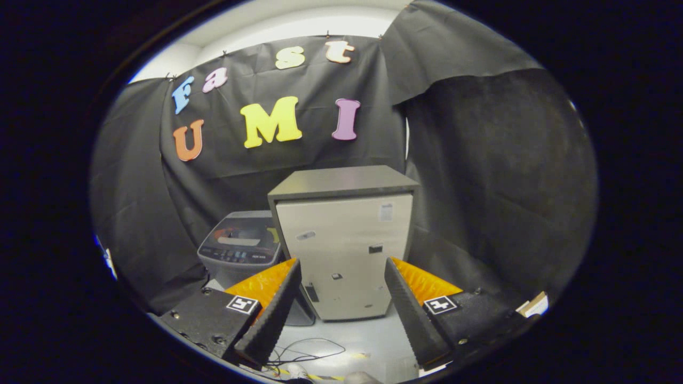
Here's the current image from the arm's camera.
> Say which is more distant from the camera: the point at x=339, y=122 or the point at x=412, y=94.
the point at x=339, y=122
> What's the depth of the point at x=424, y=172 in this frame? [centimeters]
approx. 85.4 cm
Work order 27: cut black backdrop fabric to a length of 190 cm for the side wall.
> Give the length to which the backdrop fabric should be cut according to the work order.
The backdrop fabric should be cut to a length of 190 cm.
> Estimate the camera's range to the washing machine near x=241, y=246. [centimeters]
approx. 42.4 cm
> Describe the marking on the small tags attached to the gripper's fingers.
Black and white square fiducial-style pattern
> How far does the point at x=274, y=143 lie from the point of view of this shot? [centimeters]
approx. 89.0 cm
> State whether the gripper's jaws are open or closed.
The gripper's jaws are open, with a wide gap between them.
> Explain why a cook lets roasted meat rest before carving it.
Resting lets the juices redistribute so the meat stays moist when it is cut.
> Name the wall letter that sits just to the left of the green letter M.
The M is actually yellow, and the letter to its left is a U.
